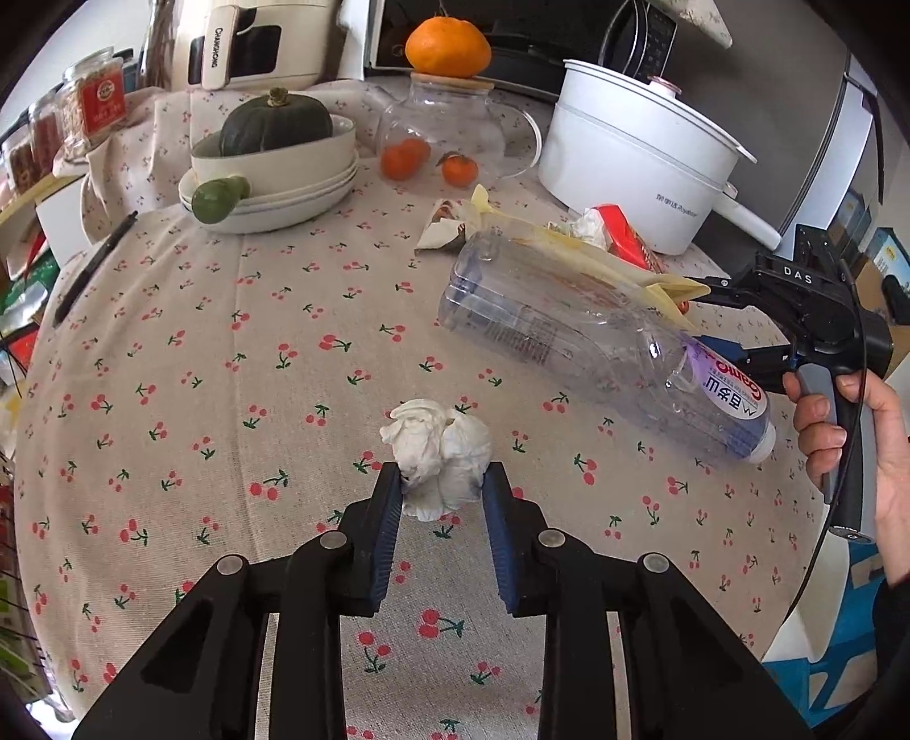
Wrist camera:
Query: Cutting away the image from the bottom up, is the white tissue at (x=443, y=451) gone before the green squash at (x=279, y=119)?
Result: yes
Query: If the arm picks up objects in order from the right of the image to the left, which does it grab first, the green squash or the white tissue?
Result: the white tissue
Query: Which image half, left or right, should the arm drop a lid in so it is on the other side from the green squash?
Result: right
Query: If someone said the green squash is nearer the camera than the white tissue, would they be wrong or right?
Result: wrong
